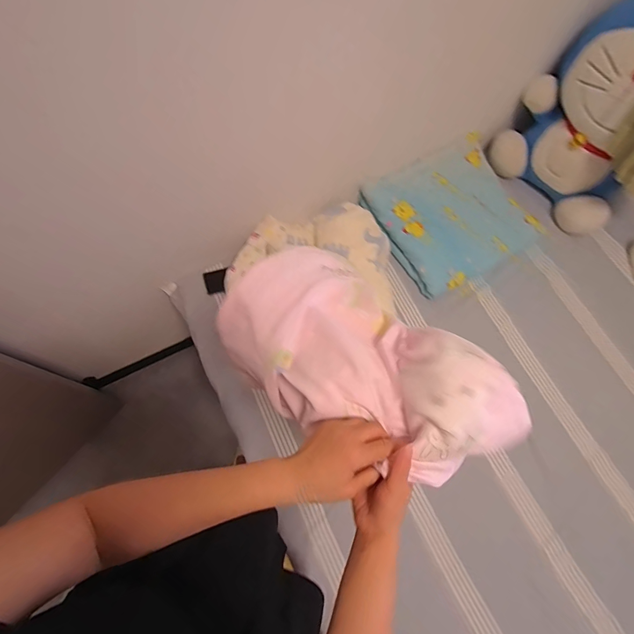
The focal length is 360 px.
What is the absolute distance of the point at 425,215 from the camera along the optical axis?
3.494 feet

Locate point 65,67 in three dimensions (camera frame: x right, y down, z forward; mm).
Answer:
(-353, -350, 508)

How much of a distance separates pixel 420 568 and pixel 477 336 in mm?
599

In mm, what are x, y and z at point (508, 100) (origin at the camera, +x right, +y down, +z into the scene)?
(572, -648, 1080)

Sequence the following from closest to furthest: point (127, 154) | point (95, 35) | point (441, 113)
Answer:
1. point (95, 35)
2. point (127, 154)
3. point (441, 113)

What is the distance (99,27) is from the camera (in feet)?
1.683

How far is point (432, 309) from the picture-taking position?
107.5cm

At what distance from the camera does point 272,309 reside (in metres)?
0.511

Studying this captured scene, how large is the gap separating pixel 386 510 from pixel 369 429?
0.273 feet

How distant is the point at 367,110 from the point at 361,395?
37.24 inches

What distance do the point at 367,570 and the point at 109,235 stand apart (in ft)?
2.725

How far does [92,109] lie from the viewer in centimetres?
60.0

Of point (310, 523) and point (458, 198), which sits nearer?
point (310, 523)

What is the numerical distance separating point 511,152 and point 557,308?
1.698 ft

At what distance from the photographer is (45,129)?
553 millimetres

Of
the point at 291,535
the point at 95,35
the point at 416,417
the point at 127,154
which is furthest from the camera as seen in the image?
the point at 291,535

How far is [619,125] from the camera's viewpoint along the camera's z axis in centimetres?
88.7

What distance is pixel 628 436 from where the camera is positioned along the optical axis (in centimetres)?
95.5

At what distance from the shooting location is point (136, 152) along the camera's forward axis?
2.458ft

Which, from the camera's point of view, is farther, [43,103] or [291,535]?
[291,535]

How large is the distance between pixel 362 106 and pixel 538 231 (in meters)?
0.639

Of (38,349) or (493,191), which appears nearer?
(38,349)

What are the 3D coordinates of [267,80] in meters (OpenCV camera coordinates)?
(-0.120, -0.572, 0.876)
